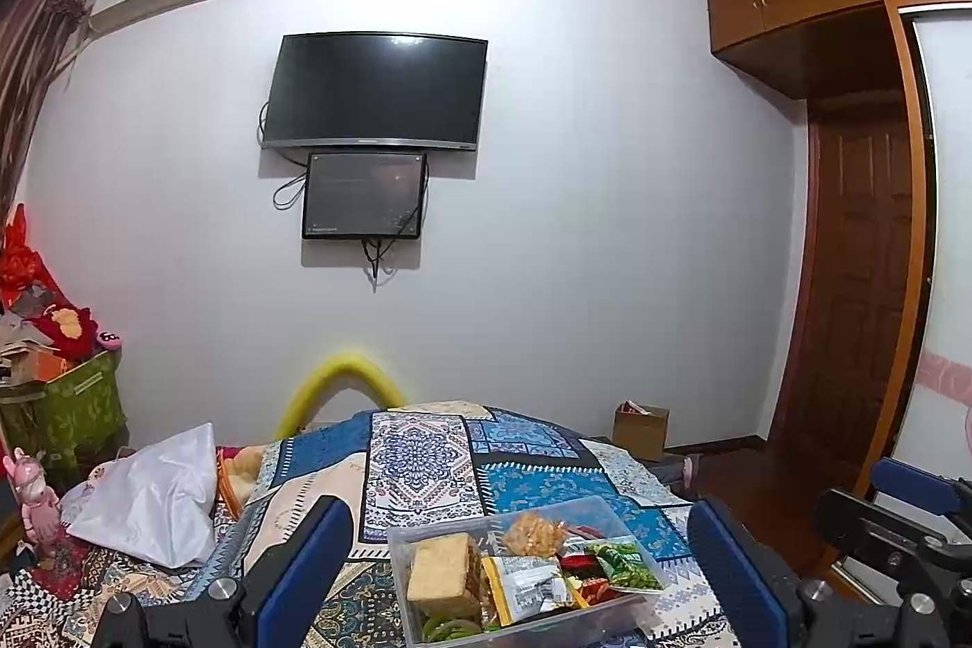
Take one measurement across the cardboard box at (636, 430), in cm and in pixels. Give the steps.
Physical size ≈ 20.7 cm
Edge pixels: (612, 426), (666, 436)
Size in pixels = √((666 − 612)² + (436 − 426)²) = 55 px
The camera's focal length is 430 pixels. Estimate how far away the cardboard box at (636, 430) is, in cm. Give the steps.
Depth = focal length × physical size ÷ size in pixels = 430 × 20.7 ÷ 55 = 161.8 cm
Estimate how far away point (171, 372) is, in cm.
118.9
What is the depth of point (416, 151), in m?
1.224
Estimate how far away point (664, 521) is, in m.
0.578
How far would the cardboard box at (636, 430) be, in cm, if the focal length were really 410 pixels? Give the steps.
Depth = focal length × physical size ÷ size in pixels = 410 × 20.7 ÷ 55 = 154.3 cm
